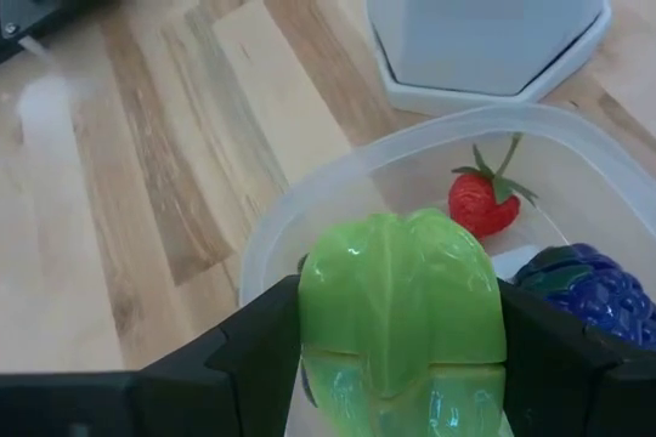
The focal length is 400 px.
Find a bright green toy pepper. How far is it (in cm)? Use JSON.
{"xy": [400, 317], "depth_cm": 7.9}
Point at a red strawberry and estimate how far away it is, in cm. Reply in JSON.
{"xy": [486, 199], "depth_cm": 17.1}
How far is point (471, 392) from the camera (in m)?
0.081
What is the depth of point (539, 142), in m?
0.165
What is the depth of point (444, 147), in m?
0.174
